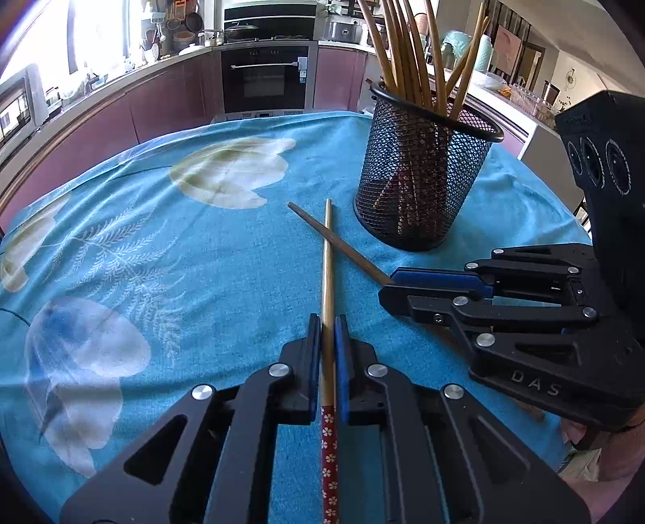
**what's the gap in depth from the pale wooden chopstick at (329, 258) to the oven at (266, 77)**
1.518 m

**Can you measure the blue floral tablecloth at (161, 250) to the oven at (266, 77)?**
2.223 m

**From this vantage point, how far off is the spot at pixel (325, 416)?**
0.094 m

